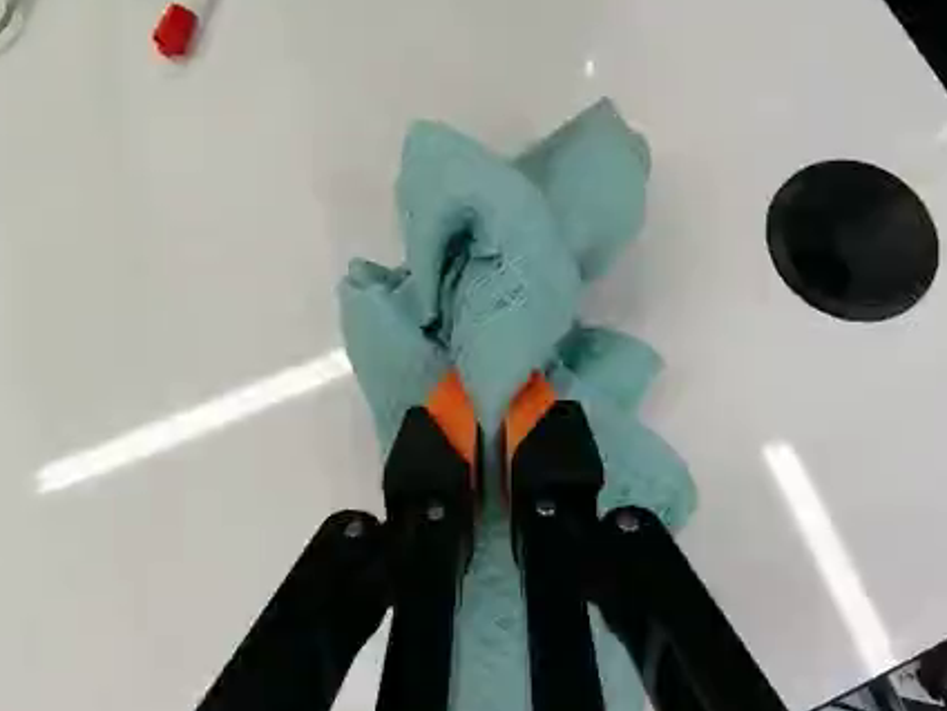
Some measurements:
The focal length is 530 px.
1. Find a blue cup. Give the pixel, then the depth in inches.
No blue cup in view, so I can't say.
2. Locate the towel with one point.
(x=517, y=260)
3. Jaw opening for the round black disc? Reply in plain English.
The true width of the round black disc is 3.5 in.
